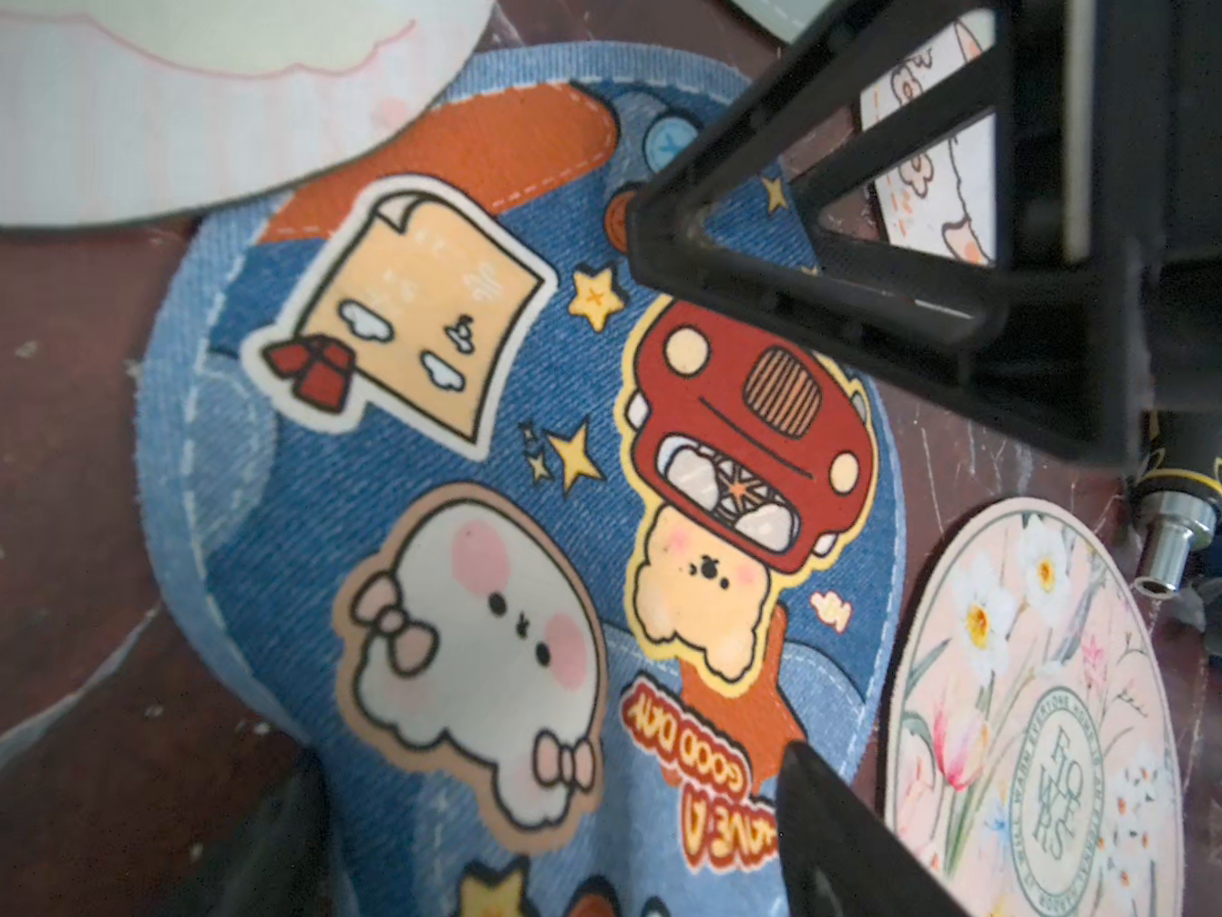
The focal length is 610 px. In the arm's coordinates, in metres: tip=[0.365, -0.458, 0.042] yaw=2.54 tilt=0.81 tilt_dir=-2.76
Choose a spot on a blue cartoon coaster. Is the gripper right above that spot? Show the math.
Blue cartoon coaster: pixel (526, 512)
Where the gripper would land: (517, 745)
Gap right in the image: about 0.003 m
Gap up in the image: about 0.037 m
Image right, in the arm's axes = (cos(yaw), sin(yaw)) = (cos(2.54), sin(2.54)) = (-0.824, 0.566)
Image up, in the arm's axes = (-sin(yaw), cos(yaw)) = (-0.566, -0.824)
Move = gap right * image right + gap up * image up = 0.003 * (-0.824, 0.566) + 0.037 * (-0.566, -0.824) = (-0.023, -0.029) m
Target = tip + move = (0.365, -0.458) + (-0.023, -0.029) = (0.342, -0.487) m
Distance to move = sqrt((-0.023)^2 + (-0.029)^2) = 0.037 m
Lined up (within 0.02 m)? 0.037 >= 0.02, so no
